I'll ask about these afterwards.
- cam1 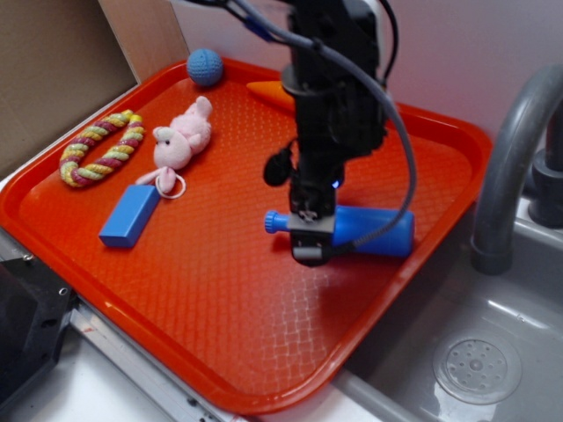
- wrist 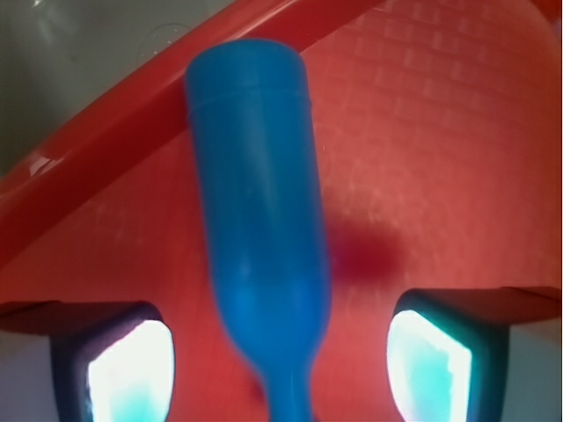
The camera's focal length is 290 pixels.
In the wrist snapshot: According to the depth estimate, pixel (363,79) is 122 mm from the camera.
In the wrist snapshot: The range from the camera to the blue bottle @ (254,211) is 91 mm.
